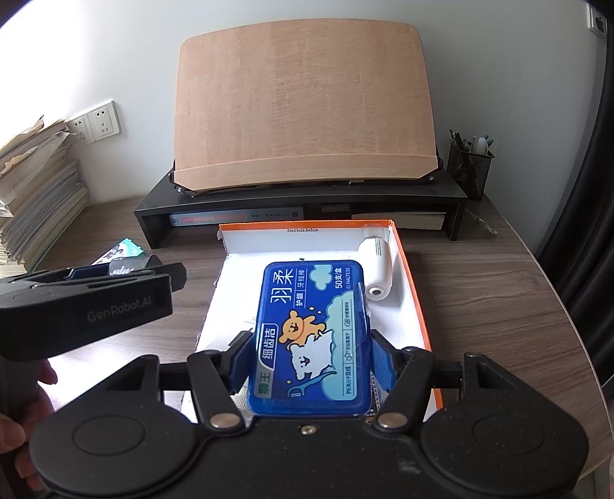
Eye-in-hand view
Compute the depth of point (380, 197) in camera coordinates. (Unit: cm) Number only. 36
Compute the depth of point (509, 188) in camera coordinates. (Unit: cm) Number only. 54
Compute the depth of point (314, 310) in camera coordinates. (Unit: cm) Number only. 13
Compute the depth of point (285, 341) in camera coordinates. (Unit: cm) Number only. 12
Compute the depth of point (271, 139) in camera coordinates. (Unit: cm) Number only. 37
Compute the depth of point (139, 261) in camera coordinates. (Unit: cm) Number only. 17
